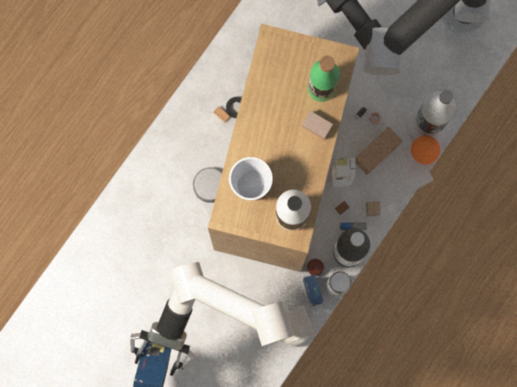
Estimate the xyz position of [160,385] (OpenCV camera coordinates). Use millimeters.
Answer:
(-215, 422, 2999)

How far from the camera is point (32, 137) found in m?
4.051

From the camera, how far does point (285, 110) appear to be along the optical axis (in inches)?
115.69

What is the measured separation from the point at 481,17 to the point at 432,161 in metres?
0.370

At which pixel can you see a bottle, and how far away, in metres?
(351, 247), 3.135 metres

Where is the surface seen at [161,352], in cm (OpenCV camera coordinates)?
(-21.7, 35.9, 308.2)

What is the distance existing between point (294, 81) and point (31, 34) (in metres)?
1.395

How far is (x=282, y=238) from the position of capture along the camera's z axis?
9.512 feet

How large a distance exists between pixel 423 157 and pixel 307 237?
0.567 meters

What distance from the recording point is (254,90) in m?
2.945

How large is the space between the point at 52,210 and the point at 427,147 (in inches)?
48.68

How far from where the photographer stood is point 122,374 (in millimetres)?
3326

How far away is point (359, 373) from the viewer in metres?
3.956

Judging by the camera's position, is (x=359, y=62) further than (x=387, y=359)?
No

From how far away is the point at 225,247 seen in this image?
323.5cm

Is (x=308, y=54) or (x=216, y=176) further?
(x=216, y=176)

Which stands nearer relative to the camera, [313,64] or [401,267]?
[313,64]

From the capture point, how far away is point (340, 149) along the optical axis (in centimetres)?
340.7
